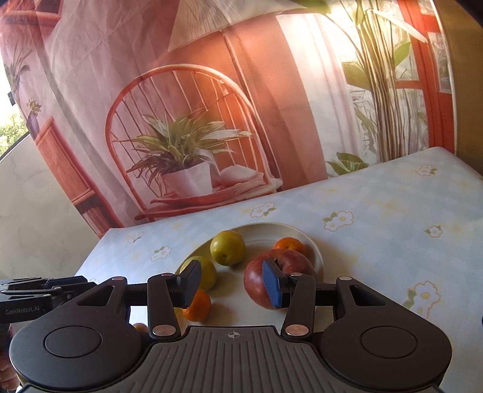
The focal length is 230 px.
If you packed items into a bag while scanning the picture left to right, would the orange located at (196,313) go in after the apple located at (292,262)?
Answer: no
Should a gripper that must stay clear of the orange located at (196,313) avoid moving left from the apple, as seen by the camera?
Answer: yes
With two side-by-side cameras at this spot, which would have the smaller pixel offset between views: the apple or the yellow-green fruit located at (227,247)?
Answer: the yellow-green fruit
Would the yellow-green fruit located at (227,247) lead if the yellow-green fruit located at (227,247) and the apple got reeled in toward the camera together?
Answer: no
